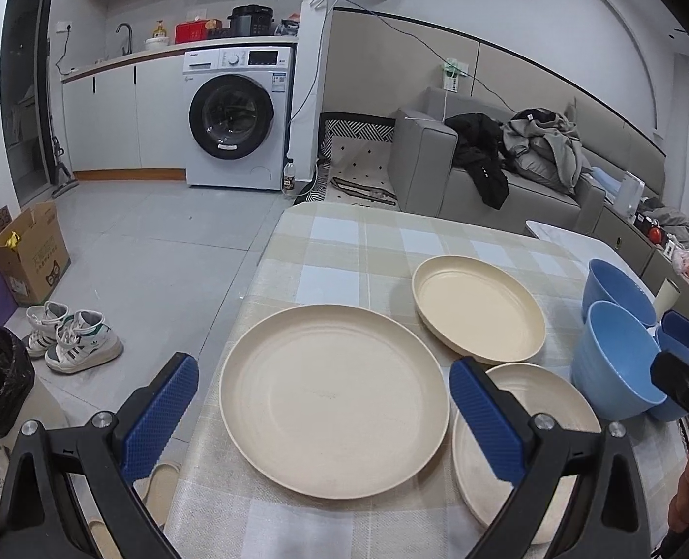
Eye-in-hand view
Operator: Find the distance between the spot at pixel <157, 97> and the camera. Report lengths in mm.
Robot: 1692 mm or so.
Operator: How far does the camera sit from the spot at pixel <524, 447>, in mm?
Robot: It's 64 mm away.
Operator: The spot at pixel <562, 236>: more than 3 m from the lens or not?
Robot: No.
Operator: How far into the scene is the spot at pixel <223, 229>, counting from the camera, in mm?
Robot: About 1674 mm.
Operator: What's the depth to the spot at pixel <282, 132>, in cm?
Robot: Close to 186.1 cm.
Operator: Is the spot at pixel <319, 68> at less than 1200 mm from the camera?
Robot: No.
